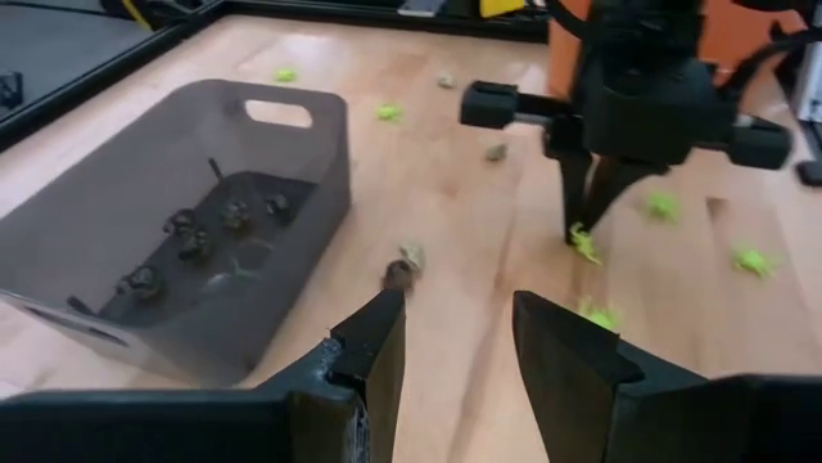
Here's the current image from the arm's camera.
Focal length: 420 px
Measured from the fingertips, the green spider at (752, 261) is 27.5cm away.
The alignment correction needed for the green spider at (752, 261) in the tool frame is 21.7cm right and 5.6cm down.
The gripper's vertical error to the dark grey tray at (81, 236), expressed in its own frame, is 3.2cm down.
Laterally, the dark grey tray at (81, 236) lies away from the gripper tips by 21.6cm left.
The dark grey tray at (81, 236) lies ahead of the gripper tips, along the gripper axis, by 14.1cm.
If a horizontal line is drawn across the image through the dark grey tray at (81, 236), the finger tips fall below it.
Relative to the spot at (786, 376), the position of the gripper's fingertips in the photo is higher.
